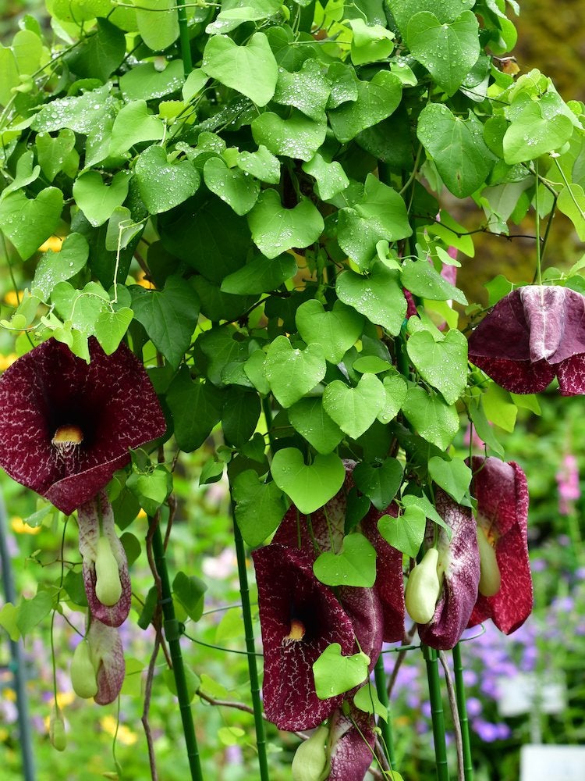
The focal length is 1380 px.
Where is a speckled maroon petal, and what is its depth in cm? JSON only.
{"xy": [296, 655], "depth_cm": 123.7}
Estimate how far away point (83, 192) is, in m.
1.220
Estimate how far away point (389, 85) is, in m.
1.205
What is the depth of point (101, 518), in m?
1.284
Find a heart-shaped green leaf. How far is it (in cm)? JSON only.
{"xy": [444, 47], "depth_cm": 119.3}
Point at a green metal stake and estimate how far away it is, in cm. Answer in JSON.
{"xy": [385, 703], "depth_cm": 139.1}
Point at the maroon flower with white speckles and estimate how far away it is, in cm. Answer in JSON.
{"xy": [504, 542], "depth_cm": 134.3}
